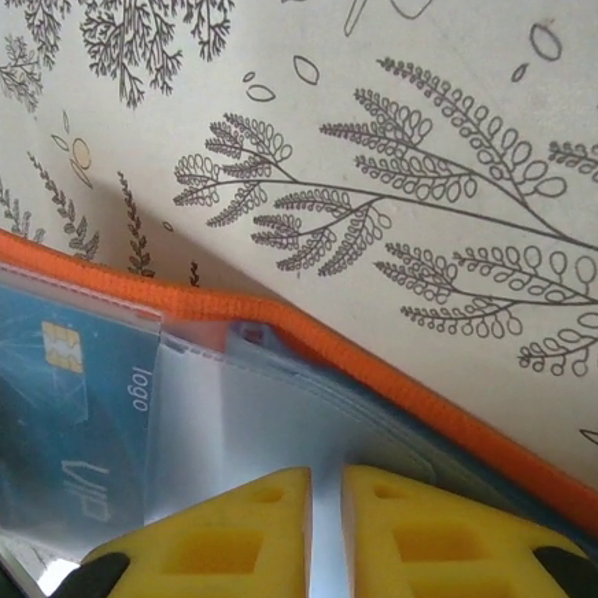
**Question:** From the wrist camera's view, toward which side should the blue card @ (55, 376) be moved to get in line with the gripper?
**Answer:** right

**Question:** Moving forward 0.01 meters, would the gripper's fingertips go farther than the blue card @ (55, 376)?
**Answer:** nope

